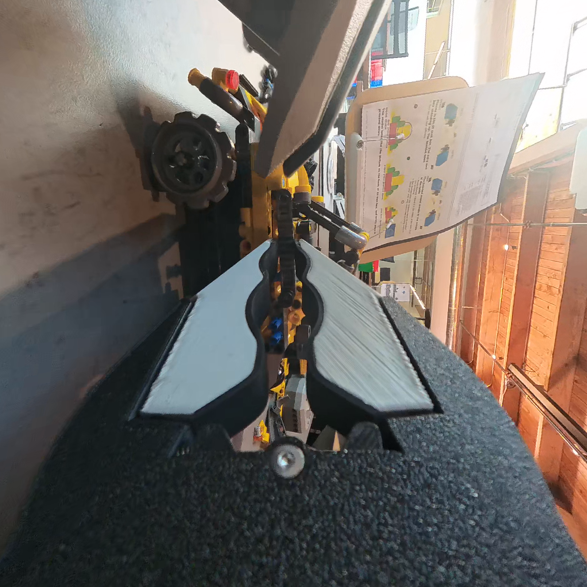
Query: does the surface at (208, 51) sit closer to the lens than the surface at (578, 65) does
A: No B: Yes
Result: B
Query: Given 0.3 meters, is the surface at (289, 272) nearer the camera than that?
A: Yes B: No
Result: A
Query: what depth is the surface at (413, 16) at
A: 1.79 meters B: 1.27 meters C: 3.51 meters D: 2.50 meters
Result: C
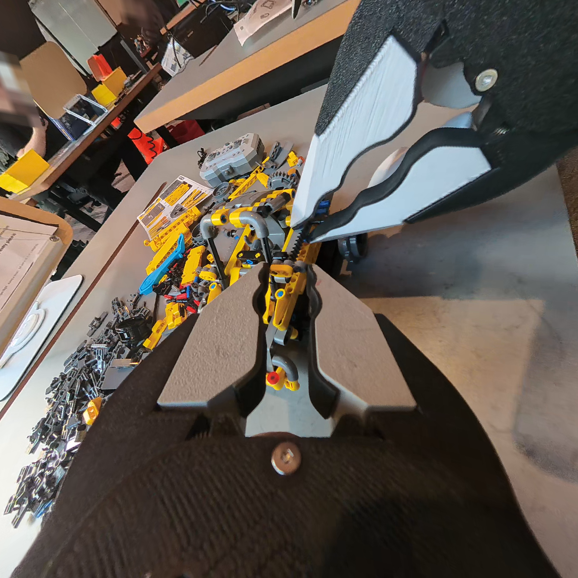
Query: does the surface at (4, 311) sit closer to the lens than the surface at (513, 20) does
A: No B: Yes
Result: A
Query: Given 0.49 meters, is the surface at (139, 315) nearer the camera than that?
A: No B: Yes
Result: B
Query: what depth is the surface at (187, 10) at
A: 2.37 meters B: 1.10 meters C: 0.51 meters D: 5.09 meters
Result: A
